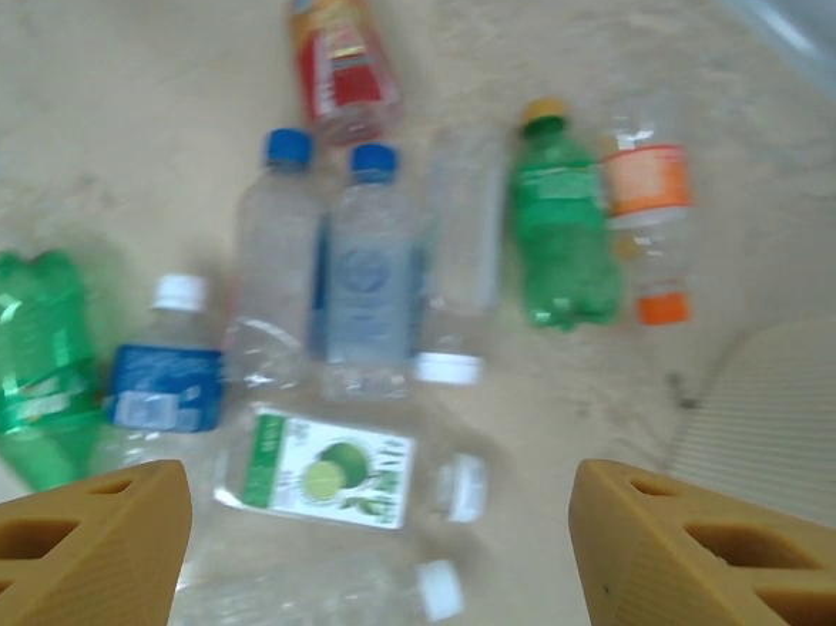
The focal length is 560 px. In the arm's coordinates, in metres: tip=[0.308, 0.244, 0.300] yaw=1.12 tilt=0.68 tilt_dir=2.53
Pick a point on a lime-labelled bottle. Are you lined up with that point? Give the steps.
Lime-labelled bottle: pixel (338, 465)
Where the gripper would land, going straight down: (330, 424)
Gap right in the image ≈ 0.005 m
Gap up in the image ≈ -0.024 m
Image right, in the arm's axes = (cos(yaw), sin(yaw)) = (cos(1.12), sin(1.12)) = (0.436, 0.900)
Image up, in the arm's axes = (-sin(yaw), cos(yaw)) = (-0.900, 0.436)
Move = gap right * image right + gap up * image up = 0.005 * (0.436, 0.900) + (-0.024) * (-0.900, 0.436) = (0.024, -0.006) m
New position = tip + move = (0.308, 0.244) + (0.024, -0.006) = (0.332, 0.238) m
Distance to move = sqrt(0.024^2 + (-0.006)^2) = 0.025 m
Lined up (within 0.02 m)? 0.025 >= 0.02, so no
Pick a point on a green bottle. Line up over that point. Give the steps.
Green bottle: pixel (32, 359)
Where the gripper would land, going straight down: (330, 424)
Gap right in the image ≈ -0.165 m
Gap up in the image ≈ 0.034 m
Image right, in the arm's axes = (cos(yaw), sin(yaw)) = (cos(1.12), sin(1.12)) = (0.436, 0.900)
Image up, in the arm's axes = (-sin(yaw), cos(yaw)) = (-0.900, 0.436)
Move = gap right * image right + gap up * image up = -0.165 * (0.436, 0.900) + 0.034 * (-0.900, 0.436) = (-0.103, -0.134) m
New position = tip + move = (0.308, 0.244) + (-0.103, -0.134) = (0.205, 0.110) m
Distance to move = sqrt((-0.103)^2 + (-0.134)^2) = 0.169 m
Lined up before moving (within 0.02 m)? 0.169 >= 0.02, so no
